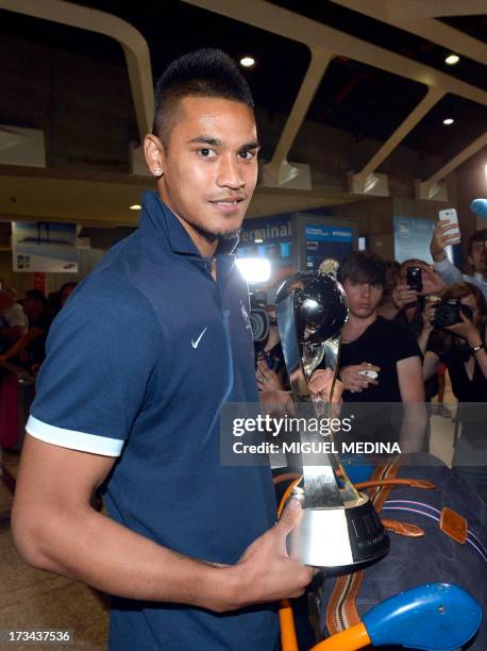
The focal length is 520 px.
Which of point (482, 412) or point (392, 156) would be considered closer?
point (482, 412)

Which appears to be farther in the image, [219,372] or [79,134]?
[79,134]

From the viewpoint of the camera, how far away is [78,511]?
65cm

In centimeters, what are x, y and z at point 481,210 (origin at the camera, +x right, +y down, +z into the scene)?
(96, -47, 211)

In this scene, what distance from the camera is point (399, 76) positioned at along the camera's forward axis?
327 inches

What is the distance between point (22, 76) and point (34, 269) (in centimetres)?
399

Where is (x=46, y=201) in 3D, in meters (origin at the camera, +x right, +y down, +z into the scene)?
(-3.87, -2.43, 10.23)

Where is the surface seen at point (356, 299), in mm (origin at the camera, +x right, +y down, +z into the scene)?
(509, -117, 2348)

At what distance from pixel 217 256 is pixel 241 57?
7720 mm

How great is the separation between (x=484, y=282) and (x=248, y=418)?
2.25 meters

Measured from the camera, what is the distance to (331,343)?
81cm

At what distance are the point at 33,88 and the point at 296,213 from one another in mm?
5470

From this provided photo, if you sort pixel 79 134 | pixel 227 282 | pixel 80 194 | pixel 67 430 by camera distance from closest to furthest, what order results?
pixel 67 430 < pixel 227 282 < pixel 79 134 < pixel 80 194

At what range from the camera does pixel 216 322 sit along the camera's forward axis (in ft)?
2.88

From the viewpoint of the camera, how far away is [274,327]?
224cm

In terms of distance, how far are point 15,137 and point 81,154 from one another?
1097mm

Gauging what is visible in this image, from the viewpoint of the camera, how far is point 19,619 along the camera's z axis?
234 centimetres

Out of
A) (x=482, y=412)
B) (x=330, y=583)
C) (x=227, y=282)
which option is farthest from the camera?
(x=482, y=412)

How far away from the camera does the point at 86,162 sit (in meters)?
7.86

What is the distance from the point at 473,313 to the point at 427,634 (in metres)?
2.06

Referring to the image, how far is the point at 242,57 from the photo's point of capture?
304 inches

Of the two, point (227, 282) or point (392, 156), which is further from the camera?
point (392, 156)

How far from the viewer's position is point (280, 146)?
350 inches
